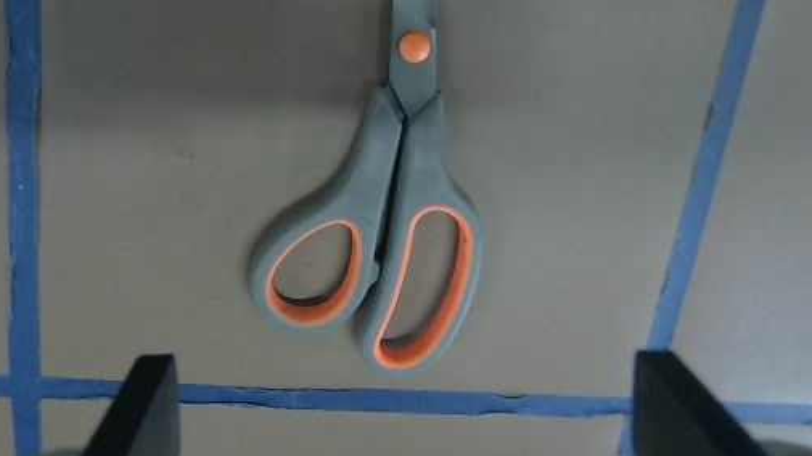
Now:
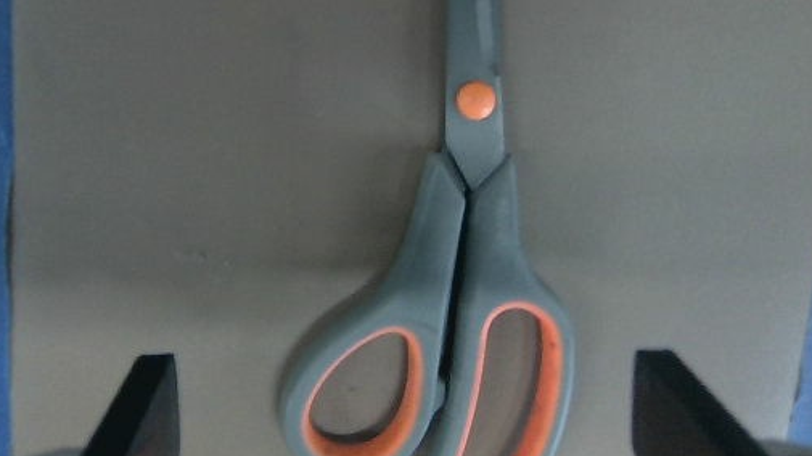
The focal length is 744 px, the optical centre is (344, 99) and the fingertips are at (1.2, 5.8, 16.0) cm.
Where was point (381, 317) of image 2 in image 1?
[331, 211]
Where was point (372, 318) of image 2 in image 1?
[323, 212]
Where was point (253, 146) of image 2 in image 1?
[233, 73]
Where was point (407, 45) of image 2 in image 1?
[361, 0]
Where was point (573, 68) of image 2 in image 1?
[496, 25]
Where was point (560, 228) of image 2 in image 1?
[479, 150]
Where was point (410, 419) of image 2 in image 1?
[351, 290]
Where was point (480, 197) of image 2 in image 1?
[414, 124]
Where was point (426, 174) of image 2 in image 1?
[372, 102]
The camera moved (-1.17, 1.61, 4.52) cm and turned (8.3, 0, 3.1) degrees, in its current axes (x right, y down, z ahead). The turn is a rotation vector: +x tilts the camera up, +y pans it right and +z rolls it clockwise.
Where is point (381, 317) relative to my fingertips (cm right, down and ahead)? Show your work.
In image 1: (331, 211)
Lens distortion: small
Without the rotation = (331, 211) rotated by (-8.3, 0, -3.1) degrees = (340, 325)
Shift in x = 340 - 381 = -41 px
Pixels from centre = 340 - 344 = -4 px
Depth = (focal length * move right - pixels from centre * move ahead) / shift = (744 * (-1.17) - (-4) * 4.52) / (-41) = (-870.48 - (-18.08)) / (-41) = -852.4 / (-41) = 20.8 cm
Right of the camera = (x - centre x) * depth / focal length = (381 - 344) * 20.8 / 744 = 1.0 cm
Down from the camera = (y - centre y) * depth / focal length = (317 - 99) * 20.8 / 744 = 6.1 cm
Offset = (right, down, depth) - fingertips = (1.0, 6.1, 20.8) - (1.2, 5.8, 16.0) = (-0.2, 0.3, 4.8) cm
Would the fingertips close on that exact spot? no
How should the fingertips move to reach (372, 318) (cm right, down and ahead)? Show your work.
In image 1: (323, 212)
Lens distortion: small
Without the rotation = (323, 212) rotated by (-8.3, 0, -3.1) degrees = (332, 327)
Shift in x = 332 - 372 = -40 px
Pixels from centre = 332 - 344 = -12 px
Depth = (focal length * move right - pixels from centre * move ahead) / shift = (744 * (-1.17) - (-12) * 4.52) / (-40) = (-870.48 - (-54.24)) / (-40) = -816.24 / (-40) = 20.4 cm
Right of the camera = (x - centre x) * depth / focal length = (372 - 344) * 20.4 / 744 = 0.8 cm
Down from the camera = (y - centre y) * depth / focal length = (318 - 99) * 20.4 / 744 = 6.0 cm
Offset = (right, down, depth) - fingertips = (0.8, 6.0, 20.4) - (1.2, 5.8, 16.0) = (-0.4, 0.2, 4.4) cm
Would the fingertips close on that exact spot? no
